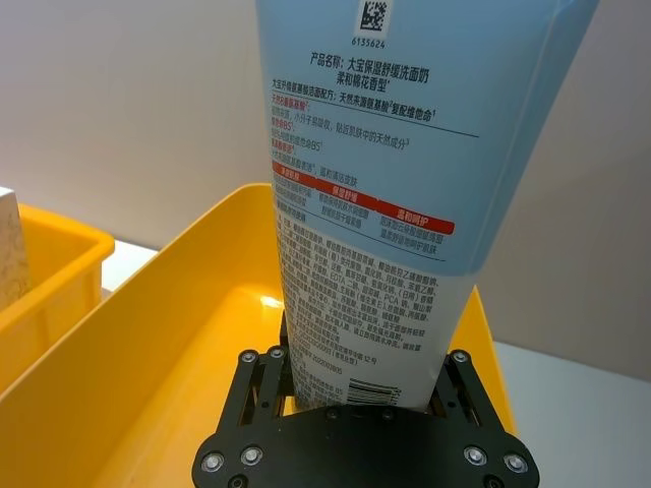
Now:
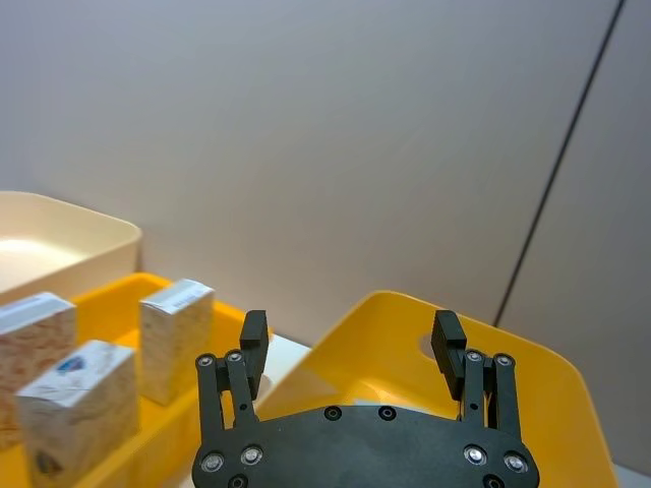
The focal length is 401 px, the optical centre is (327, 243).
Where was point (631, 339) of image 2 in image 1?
[509, 220]
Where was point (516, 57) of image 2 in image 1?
out of view
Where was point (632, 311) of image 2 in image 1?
[513, 192]
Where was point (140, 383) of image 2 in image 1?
out of view
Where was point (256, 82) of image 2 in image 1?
out of view
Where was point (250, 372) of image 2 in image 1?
on the gripper
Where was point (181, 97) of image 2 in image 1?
out of view
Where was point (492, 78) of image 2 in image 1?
out of view
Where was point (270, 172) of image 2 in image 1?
[88, 24]
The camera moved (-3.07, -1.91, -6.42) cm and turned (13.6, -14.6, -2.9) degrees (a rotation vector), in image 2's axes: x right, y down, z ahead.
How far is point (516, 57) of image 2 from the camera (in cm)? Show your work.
Match in image 1: out of view, so can't triangulate
Depth: about 35.8 cm
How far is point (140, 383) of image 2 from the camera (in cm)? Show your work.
Match in image 1: out of view, so can't triangulate
Depth: about 36.6 cm
